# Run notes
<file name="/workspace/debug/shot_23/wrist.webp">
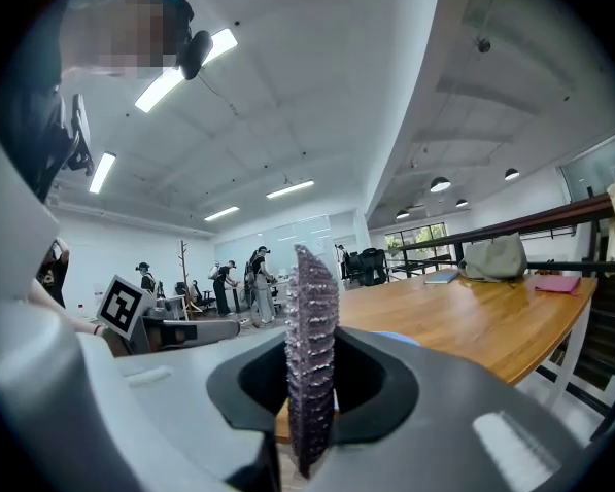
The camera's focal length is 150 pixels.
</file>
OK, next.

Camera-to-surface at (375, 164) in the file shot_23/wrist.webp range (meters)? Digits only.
2.37
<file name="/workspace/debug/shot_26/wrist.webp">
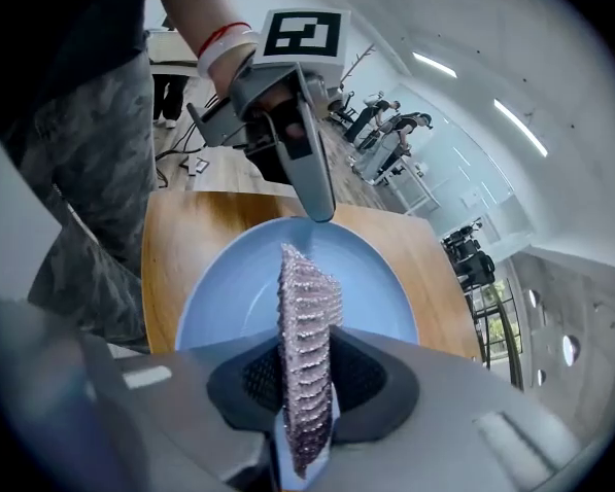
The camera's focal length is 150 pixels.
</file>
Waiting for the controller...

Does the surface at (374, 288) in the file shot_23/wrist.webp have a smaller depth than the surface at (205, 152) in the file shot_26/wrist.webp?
yes
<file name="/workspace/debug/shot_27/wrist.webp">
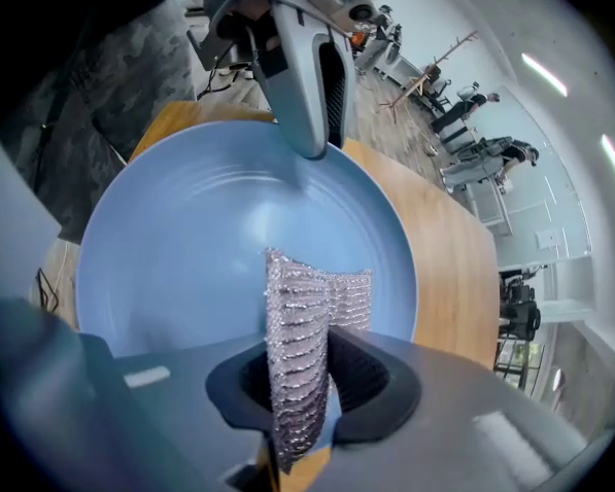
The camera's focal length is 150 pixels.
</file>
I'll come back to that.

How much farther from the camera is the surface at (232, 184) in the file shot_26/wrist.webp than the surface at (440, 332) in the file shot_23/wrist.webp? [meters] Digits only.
0.82
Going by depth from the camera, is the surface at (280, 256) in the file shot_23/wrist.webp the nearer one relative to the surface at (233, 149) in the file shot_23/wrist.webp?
no
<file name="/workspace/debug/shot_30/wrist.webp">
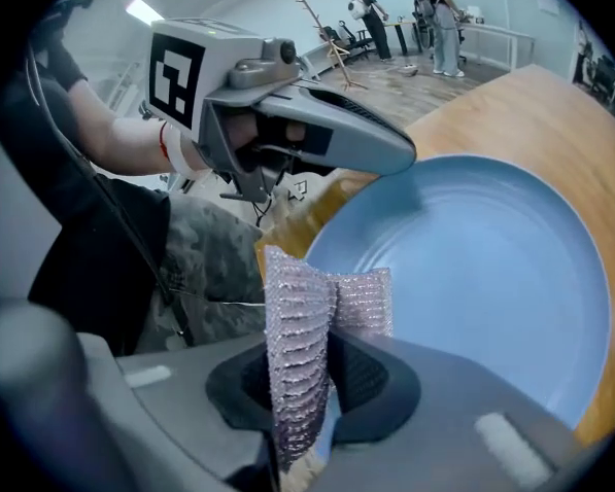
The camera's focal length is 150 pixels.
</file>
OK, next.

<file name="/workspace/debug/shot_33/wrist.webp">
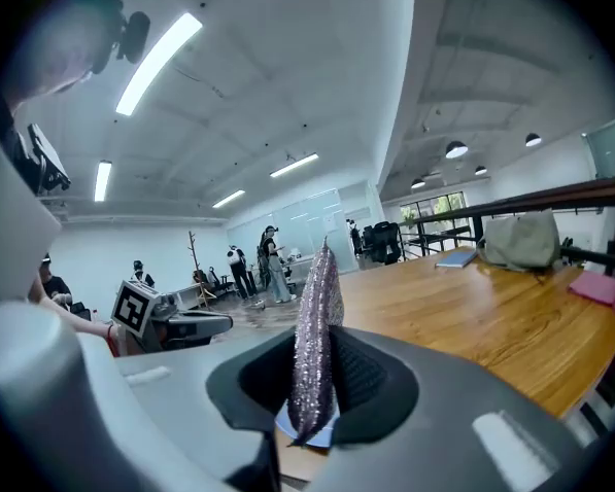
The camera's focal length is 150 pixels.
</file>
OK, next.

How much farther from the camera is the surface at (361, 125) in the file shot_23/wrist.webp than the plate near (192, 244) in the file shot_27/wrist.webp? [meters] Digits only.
2.26
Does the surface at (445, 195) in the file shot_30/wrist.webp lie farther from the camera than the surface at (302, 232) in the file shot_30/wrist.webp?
no
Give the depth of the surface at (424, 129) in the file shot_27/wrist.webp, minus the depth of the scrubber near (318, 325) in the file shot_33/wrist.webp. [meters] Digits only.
2.15
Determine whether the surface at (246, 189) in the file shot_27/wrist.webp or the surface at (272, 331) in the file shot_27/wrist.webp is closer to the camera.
surface at (272, 331) in the file shot_27/wrist.webp
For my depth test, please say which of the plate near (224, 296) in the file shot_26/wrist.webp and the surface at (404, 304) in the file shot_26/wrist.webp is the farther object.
surface at (404, 304) in the file shot_26/wrist.webp
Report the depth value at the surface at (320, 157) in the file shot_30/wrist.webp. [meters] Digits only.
0.09
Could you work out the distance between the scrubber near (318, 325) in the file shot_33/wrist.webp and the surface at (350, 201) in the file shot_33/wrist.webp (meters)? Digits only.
4.92
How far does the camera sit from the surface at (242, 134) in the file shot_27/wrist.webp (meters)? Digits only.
0.10
